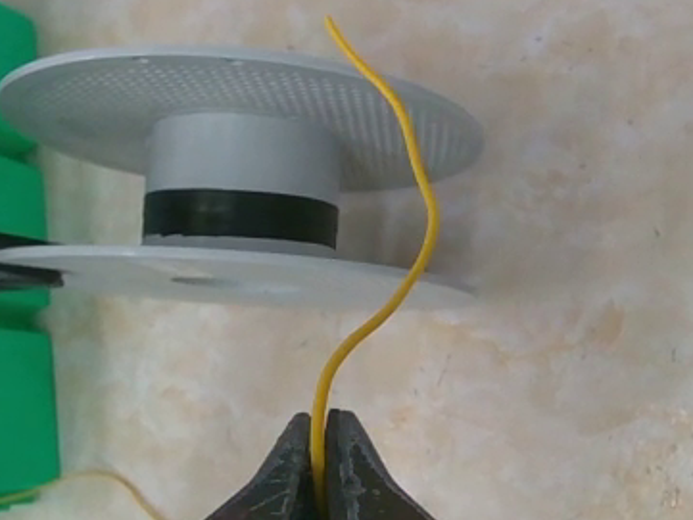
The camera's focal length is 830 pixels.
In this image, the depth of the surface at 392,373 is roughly 429 millimetres.
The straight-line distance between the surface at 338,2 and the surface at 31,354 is 299 millimetres.
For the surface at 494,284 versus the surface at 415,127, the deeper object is the surface at 494,284.
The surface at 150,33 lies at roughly 567 millimetres from the camera.
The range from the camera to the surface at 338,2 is 490 millimetres.
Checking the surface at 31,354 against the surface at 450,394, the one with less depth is the surface at 450,394.
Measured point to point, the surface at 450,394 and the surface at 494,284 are 58 millimetres apart.
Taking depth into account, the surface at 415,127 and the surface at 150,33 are 323 millimetres apart.
